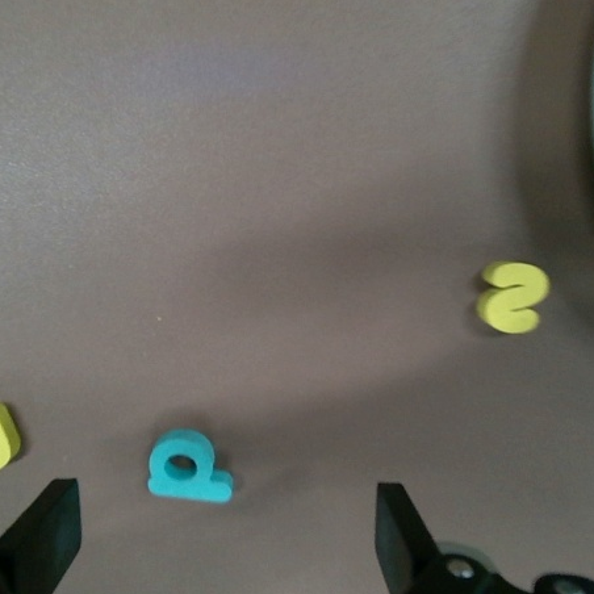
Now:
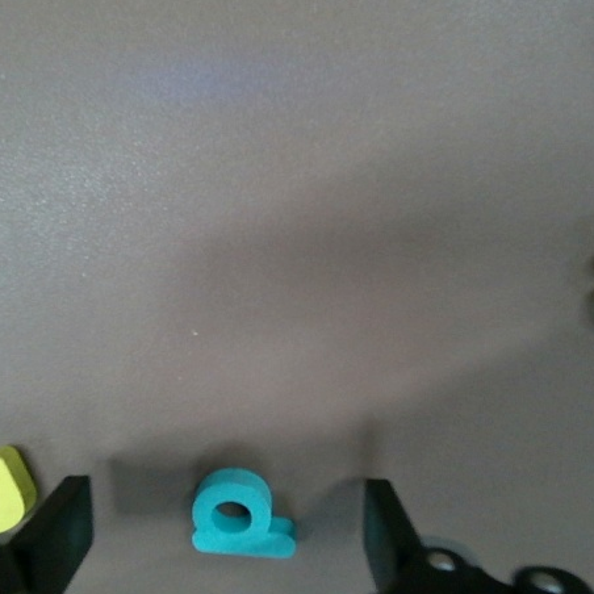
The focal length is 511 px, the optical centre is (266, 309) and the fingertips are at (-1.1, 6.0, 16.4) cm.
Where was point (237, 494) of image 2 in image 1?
[187, 449]
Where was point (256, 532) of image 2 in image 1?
[200, 481]
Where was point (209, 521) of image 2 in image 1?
[162, 470]
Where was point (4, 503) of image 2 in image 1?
out of view
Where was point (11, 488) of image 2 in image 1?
[0, 436]
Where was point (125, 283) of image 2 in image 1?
[104, 274]
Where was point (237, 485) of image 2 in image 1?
[187, 442]
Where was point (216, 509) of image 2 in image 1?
[168, 460]
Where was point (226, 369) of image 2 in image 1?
[183, 349]
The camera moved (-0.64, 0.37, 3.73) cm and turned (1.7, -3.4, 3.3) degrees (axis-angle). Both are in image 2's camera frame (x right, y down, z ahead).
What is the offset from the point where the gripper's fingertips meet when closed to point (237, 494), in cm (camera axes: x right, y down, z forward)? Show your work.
Match in image 1: (187, 449)
Lens distortion: small
With the camera's turn undone = (187, 449) rotated by (-1.7, 3.4, -3.3) degrees = (226, 468)
Shift in y = 468 − 494 = -26 px
Pixels from centre = 468 − 309 = 159 px
Depth = (focal length × move down − pixels from centre × move ahead) ÷ shift = (511 × 0.37 − 159 × 3.73) ÷ (-26) = (189.07 − 593.07) ÷ (-26) = -404 ÷ (-26) = 15.5 cm
Right of the camera = (x − centre x) × depth ÷ focal length = (237 − 266) × 15.5 ÷ 511 = -0.9 cm
Down from the camera = (y − centre y) × depth ÷ focal length = (494 − 309) × 15.5 ÷ 511 = 5.6 cm
Offset = (right, down, depth) − fingertips = (-0.9, 5.6, 15.5) − (-1.1, 6.0, 16.4) = (0.2, -0.4, -0.9) cm
Between the fingers? yes
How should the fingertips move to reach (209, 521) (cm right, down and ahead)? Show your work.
Match in image 1: (162, 470)
Lens distortion: small
With the camera's turn undone = (162, 470) rotated by (-1.7, 3.4, -3.3) degrees = (202, 490)
Shift in y = 490 − 521 = -31 px
Pixels from centre = 490 − 309 = 181 px
Depth = (focal length × move down − pixels from centre × move ahead) ÷ shift = (511 × 0.37 − 181 × 3.73) ÷ (-31) = (189.07 − 675.13) ÷ (-31) = -486.06 ÷ (-31) = 15.7 cm
Right of the camera = (x − centre x) × depth ÷ focal length = (209 − 266) × 15.7 ÷ 511 = -1.8 cm
Down from the camera = (y − centre y) × depth ÷ focal length = (521 − 309) × 15.7 ÷ 511 = 6.5 cm
Offset = (right, down, depth) − fingertips = (-1.8, 6.5, 15.7) − (-1.1, 6.0, 16.4) = (-0.7, 0.5, -0.7) cm
Between the fingers? yes
